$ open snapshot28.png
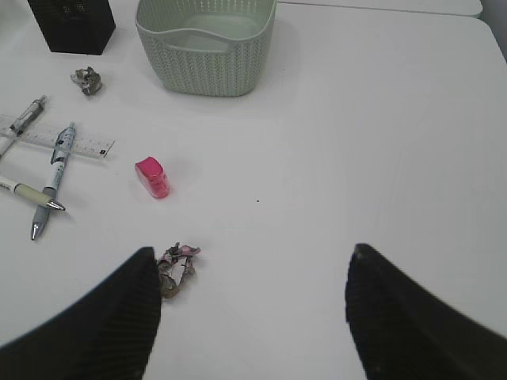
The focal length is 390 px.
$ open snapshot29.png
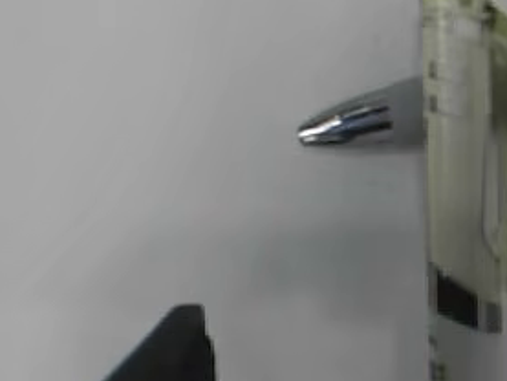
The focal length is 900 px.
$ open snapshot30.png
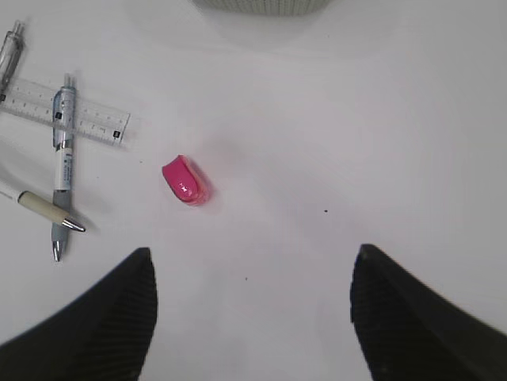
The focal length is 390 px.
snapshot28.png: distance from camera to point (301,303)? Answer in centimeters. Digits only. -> 33.7
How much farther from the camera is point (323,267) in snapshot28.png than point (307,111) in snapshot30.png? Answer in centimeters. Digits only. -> 4.8
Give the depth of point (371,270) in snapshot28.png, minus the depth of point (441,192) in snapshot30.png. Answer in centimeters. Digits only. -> -19.9
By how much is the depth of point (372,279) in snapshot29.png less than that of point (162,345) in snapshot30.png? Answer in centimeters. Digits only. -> 14.5
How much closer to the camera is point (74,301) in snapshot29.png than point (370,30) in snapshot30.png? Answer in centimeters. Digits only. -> 13.8
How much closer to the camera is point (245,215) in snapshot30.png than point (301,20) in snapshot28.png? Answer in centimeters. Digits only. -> 29.1
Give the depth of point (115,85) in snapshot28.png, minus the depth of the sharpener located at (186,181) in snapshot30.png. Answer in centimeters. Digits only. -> 22.7
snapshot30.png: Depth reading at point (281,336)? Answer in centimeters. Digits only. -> 29.8
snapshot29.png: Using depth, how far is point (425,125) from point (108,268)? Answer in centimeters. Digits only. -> 6.7
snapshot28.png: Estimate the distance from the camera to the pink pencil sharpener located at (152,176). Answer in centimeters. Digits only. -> 37.2
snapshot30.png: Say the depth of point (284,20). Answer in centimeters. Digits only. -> 31.6
